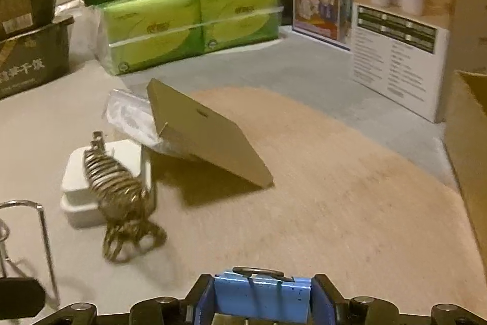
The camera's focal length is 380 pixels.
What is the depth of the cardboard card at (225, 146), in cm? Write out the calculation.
True span ≈ 9.4 cm
Opposite edges: (150, 103), (269, 171)
Span in pixels = √((269 - 150)² + (171 - 103)²) = 137 px
Distance = focal length · true span / span in pixels = 380 · 9.4 / 137 = 26.1 cm
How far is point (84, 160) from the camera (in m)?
0.23
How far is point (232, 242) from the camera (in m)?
0.22
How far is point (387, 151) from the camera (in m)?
0.29
